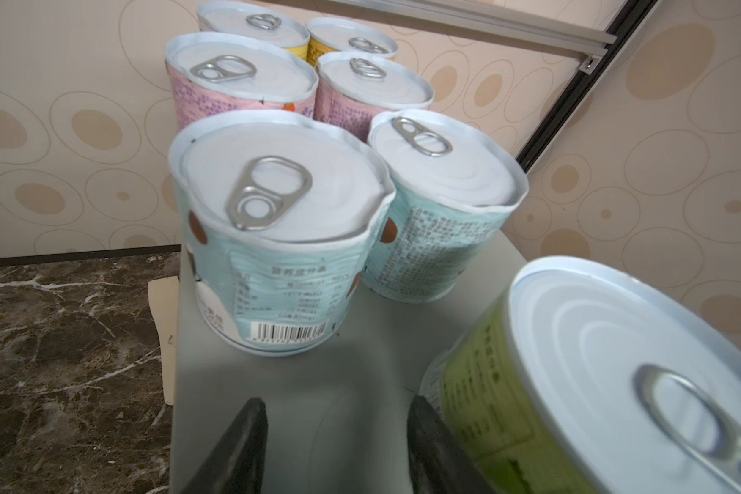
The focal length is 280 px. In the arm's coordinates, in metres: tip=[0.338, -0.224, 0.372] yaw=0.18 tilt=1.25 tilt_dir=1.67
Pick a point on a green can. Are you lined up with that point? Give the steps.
Green can: at (569, 396)
Going straight down, the gripper lands at: (323, 432)
Error right in the image ≈ 0.045 m
Error up in the image ≈ -0.007 m, after correcting for the viewing angle (in raw pixels, the point is above the landing spot)
Image right, in the arm's axes = (cos(yaw), sin(yaw)) = (cos(0.18), sin(0.18)) = (0.984, 0.179)
Image up, in the arm's axes = (-sin(yaw), cos(yaw)) = (-0.179, 0.984)
Move = error right * image right + error up * image up = 0.045 * (0.984, 0.179) + (-0.007) * (-0.179, 0.984) = (0.046, 0.001) m
Target = tip + move = (0.338, -0.224) + (0.046, 0.001) = (0.384, -0.223) m
Length of the move = sqrt(0.046^2 + 0.001^2) = 0.046 m
Lined up (within 0.02 m)? 0.046 >= 0.02, so no
